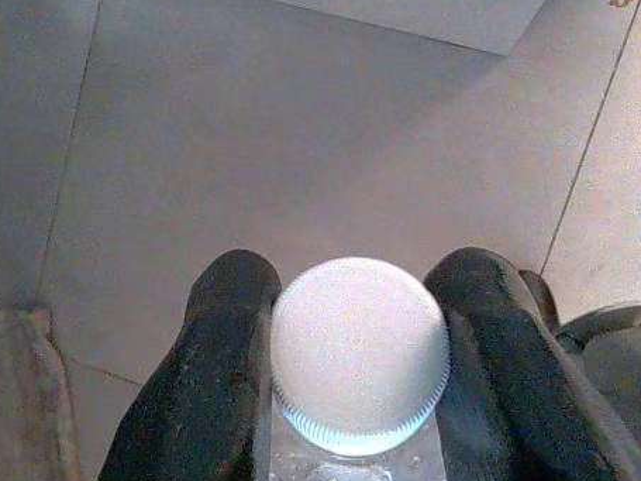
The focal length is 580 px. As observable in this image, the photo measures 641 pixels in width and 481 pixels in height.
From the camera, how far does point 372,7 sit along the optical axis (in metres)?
0.576

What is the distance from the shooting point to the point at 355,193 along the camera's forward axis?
651mm

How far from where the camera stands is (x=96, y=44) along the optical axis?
2.267 feet

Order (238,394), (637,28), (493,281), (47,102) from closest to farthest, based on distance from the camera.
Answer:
(238,394), (493,281), (637,28), (47,102)

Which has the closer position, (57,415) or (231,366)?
(231,366)

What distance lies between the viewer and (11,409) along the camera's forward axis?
0.715m

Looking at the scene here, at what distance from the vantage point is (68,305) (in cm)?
71.2

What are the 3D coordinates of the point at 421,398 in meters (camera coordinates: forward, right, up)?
(0.082, 0.015, -0.023)

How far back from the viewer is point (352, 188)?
651 millimetres

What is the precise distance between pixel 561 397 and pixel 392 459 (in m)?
0.043

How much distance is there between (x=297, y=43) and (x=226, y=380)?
631mm

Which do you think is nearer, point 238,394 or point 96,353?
point 238,394

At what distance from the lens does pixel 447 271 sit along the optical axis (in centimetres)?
10.0

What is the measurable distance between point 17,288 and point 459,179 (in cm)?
55.6

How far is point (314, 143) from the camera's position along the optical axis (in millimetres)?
656

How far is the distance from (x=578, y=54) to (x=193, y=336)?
640 mm

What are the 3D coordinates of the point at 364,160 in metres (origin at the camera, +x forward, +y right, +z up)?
(0.647, 0.048, 0.089)

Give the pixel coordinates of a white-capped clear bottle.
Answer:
(358, 373)
